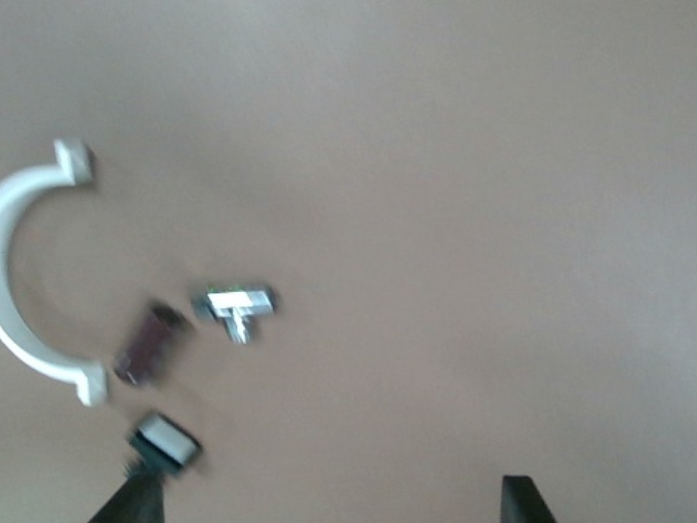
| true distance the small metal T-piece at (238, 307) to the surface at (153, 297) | 0.078 meters |
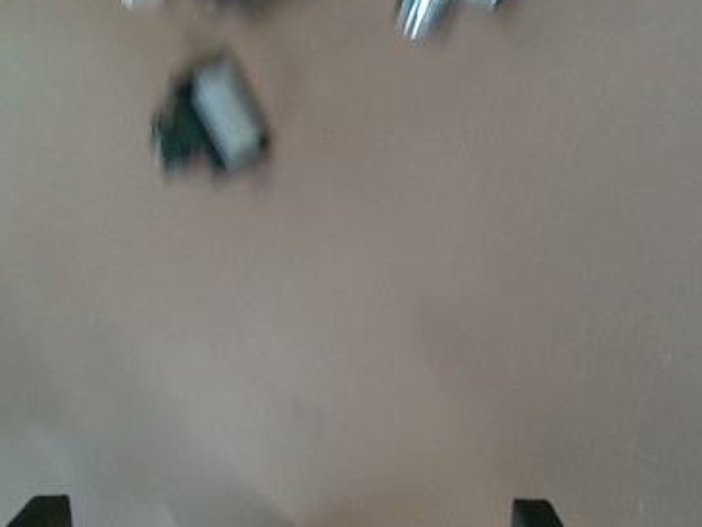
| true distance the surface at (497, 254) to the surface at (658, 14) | 0.118 meters |
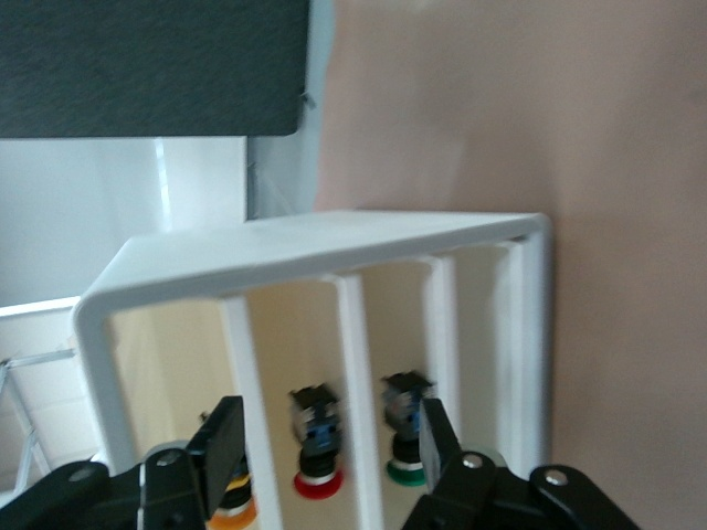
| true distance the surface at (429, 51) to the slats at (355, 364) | 0.310 meters |
